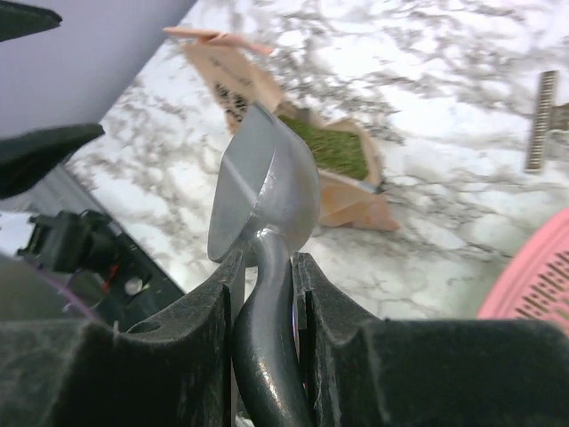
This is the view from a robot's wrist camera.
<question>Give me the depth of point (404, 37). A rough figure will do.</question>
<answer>55 cm</answer>
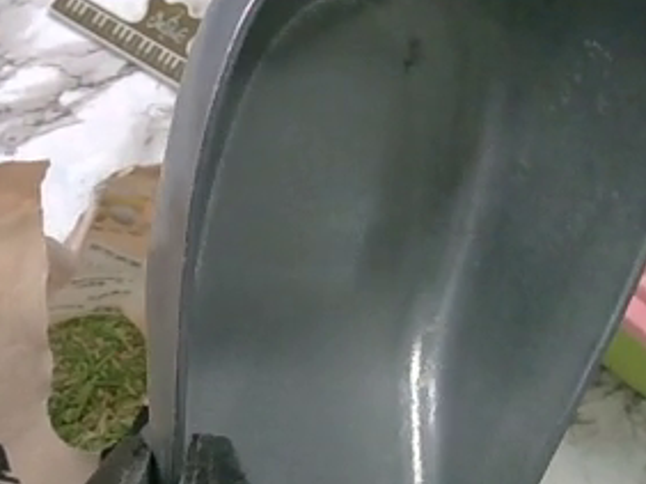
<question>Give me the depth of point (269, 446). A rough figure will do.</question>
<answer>17 cm</answer>
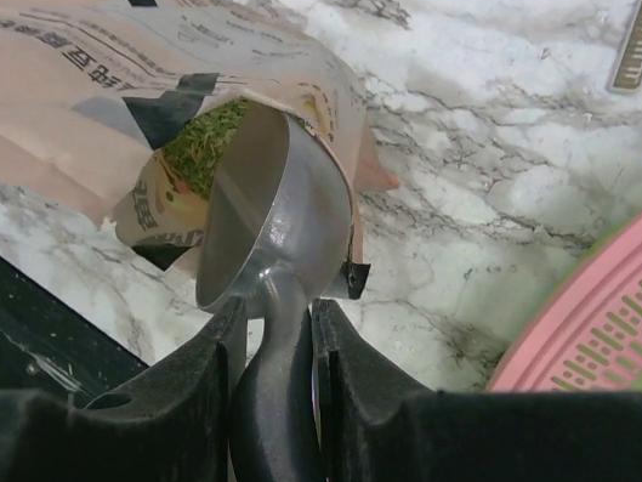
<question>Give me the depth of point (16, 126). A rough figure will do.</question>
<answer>15 cm</answer>
